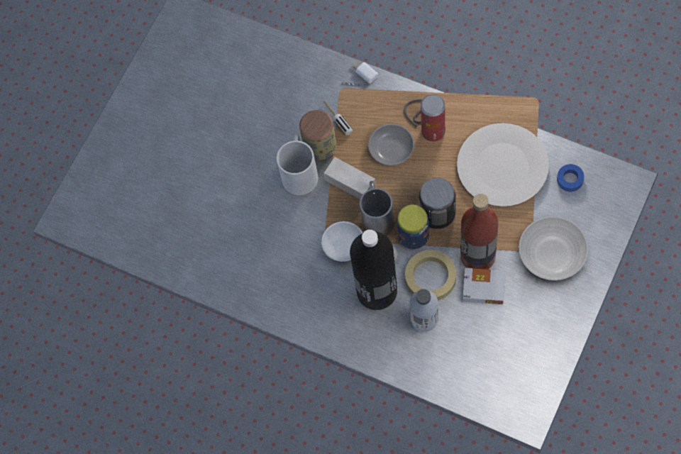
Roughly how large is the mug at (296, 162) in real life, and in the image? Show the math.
Physical size ≈ 12.4 cm
Endpoints: (291, 141), (304, 194)
Apparent size = sqrt((304 - 291)^2 + (194 - 141)^2) = 55 px
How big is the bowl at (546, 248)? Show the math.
Physical size ≈ 14.4 cm
Endpoints: (519, 248), (587, 248)
Apparent size = 587 - 519 = 68 px
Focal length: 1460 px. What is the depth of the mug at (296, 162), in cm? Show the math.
Distance = focal length * physical size / apparent size = 1460 * 12.4 / 55 = 329.2 cm
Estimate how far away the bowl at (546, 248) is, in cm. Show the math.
Distance = focal length * physical size / apparent size = 1460 * 14.4 / 68 = 309.2 cm
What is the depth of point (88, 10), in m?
4.467
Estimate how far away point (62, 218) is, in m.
3.260
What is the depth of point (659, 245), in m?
4.052
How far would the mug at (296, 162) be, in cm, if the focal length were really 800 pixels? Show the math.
Distance = focal length * physical size / apparent size = 800 * 12.4 / 55 = 180.4 cm
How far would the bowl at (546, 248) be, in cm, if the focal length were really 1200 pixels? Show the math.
Distance = focal length * physical size / apparent size = 1200 * 14.4 / 68 = 254.1 cm
